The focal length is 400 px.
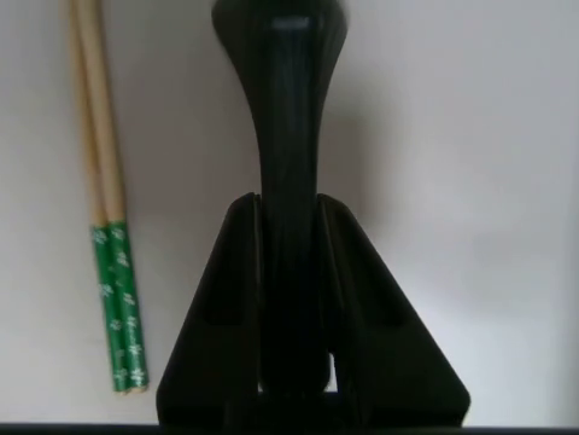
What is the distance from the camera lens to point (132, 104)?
0.142 m

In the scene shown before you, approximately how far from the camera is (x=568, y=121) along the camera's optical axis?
15.2 centimetres

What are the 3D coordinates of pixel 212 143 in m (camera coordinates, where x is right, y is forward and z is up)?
(-0.029, 0.147, 0.028)

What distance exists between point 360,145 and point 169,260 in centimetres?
8.6

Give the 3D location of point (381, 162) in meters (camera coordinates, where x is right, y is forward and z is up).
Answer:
(0.034, 0.152, 0.021)

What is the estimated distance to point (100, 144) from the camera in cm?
14.1

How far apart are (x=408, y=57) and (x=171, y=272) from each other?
12.0 centimetres

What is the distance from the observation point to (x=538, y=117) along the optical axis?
0.152 metres

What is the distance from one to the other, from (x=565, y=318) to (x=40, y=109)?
0.718 ft

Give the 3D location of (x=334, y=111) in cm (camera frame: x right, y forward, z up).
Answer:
(1.6, 14.8, 3.9)

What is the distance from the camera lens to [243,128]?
0.482ft

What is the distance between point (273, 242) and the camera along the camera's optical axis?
4.34 inches

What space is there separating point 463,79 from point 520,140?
31mm

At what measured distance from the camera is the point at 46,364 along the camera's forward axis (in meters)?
0.159

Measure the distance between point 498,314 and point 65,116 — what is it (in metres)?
0.185

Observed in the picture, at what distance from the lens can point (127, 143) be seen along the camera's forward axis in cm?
14.4

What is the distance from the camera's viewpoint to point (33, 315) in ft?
0.506

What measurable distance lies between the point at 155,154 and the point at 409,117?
9.6cm
